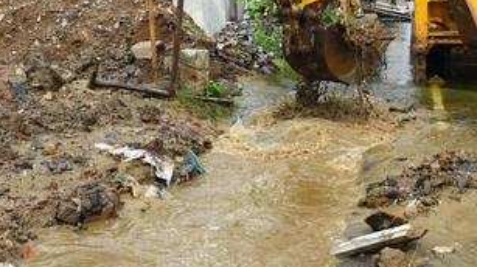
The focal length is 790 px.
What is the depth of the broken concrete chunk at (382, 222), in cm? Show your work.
Opposite edges: (368, 226), (404, 218)
True size ≈ 24.8 cm
Apparent size = √((404 - 368)² + (226 - 218)²) = 37 px
Depth = focal length · true size / apparent size = 790 · 24.8 / 37 = 529.5 cm
